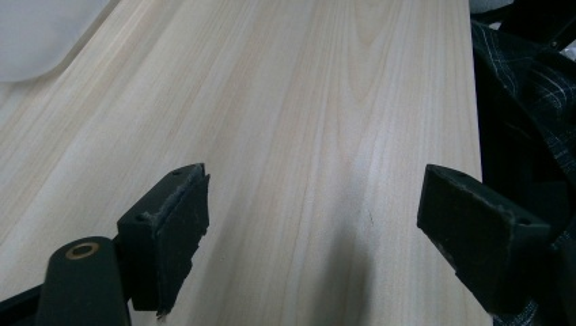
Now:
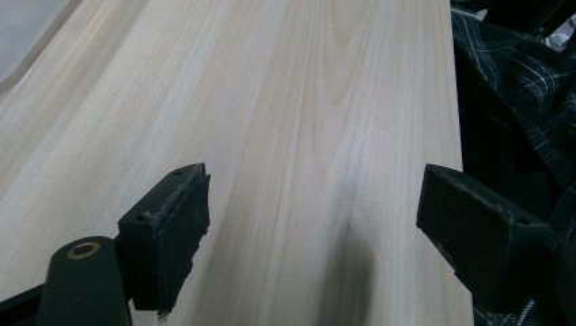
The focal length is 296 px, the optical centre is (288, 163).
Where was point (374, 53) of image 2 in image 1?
[396, 57]
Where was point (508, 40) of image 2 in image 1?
[527, 50]
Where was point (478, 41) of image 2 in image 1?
[497, 51]
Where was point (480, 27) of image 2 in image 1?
[498, 37]
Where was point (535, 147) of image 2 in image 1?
[555, 156]
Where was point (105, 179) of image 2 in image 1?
[141, 163]
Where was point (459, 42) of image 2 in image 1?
[478, 51]
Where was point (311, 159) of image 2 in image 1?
[335, 154]
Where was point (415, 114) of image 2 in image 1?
[435, 116]
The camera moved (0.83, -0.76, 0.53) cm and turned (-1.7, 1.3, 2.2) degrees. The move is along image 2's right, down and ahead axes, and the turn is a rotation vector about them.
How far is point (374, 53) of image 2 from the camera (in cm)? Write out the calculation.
Same point in image 1: (396, 57)
Lens distortion: small
Without the rotation = (396, 57) rotated by (1.7, -1.3, -2.2) degrees = (385, 44)
Parallax in x = 385 - 374 = 11 px
Pixels from centre = 385 - 288 = 97 px
Depth = (focal length * move right - pixels from centre * move ahead) / parallax = (296 * 0.83 - 97 * 0.53) / 11 = (245.68 - 51.41) / 11 = 194.27 / 11 = 17.7 cm
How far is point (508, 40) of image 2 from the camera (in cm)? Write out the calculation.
Same point in image 1: (527, 50)
Lens distortion: small
Without the rotation = (527, 50) rotated by (1.7, -1.3, -2.2) degrees = (514, 33)
Parallax in y = 33 - 40 = -7 px, too small to triangulate
Depth: about 23.6 cm
